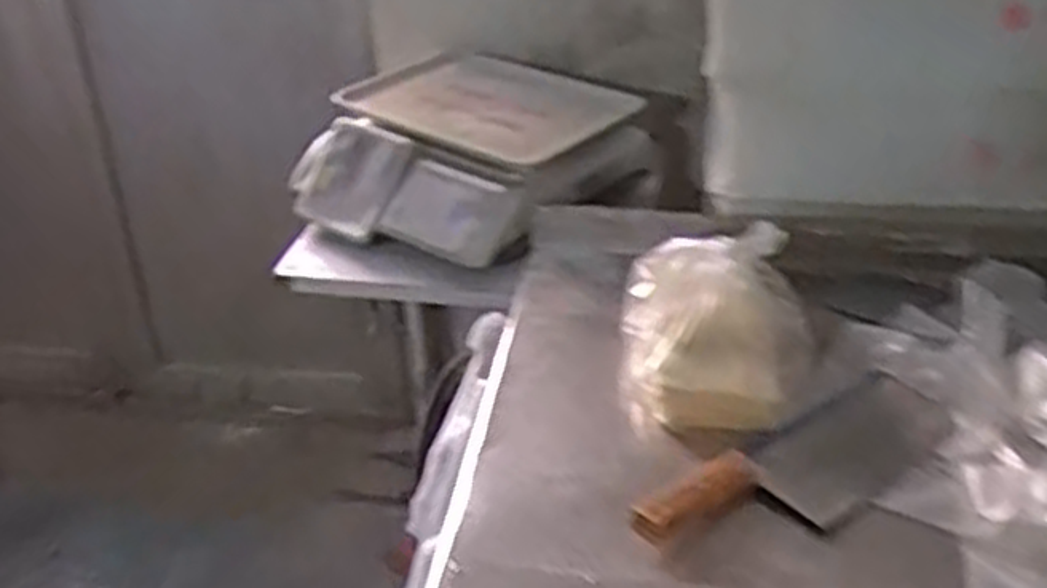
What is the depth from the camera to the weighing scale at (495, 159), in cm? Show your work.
Edges: (333, 93), (655, 164)
Actual size across the view ≈ 40.7 cm
Size in pixels = √((655 - 333)² + (164 - 93)²) = 330 px
Focal length ≈ 1100 px
Distance from the camera = focal length × actual size / size in pixels = 1100 × 40.7 / 330 = 135.7 cm
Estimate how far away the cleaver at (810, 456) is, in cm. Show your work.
Edges: (650, 542), (920, 394)
Actual size across the view ≈ 24.6 cm
Size in pixels = √((920 - 650)² + (542 - 394)²) = 308 px
Distance from the camera = focal length × actual size / size in pixels = 1100 × 24.6 / 308 = 87.9 cm
